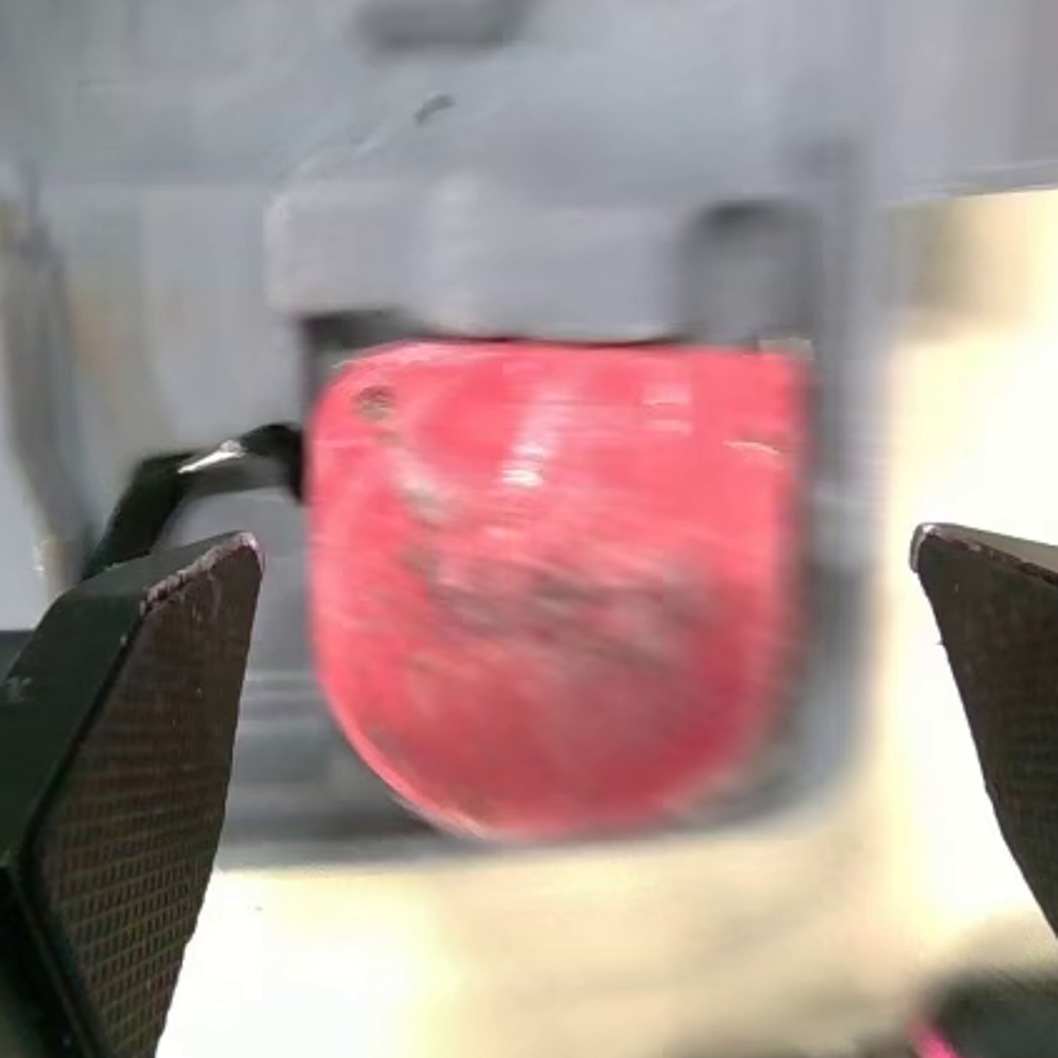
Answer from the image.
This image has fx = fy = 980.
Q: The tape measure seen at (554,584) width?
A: Something like 5.5 cm.
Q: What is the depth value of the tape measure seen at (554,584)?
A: About 10.9 cm from the camera.
